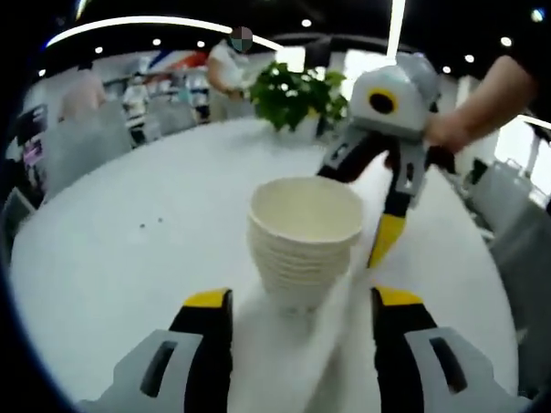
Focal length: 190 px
[request] Distance from camera to the potted green plant at (291, 93) minus distance to the round white table at (140, 230): what is it in centimetres? Leave out the unit.
[reply] 26.6
[request] Measure the round white table at (140, 230) to the potted green plant at (291, 93), straight line. I need it in centimetres. Leave out the unit.
[reply] 53.2
[request] What depth does the camera see the surface at (461, 256) at in centimetres? Leave out the unit.
[reply] 20.6
[request] Which is farther out, the surface at (269, 179) or the surface at (206, 139)?
[reply] surface at (206, 139)
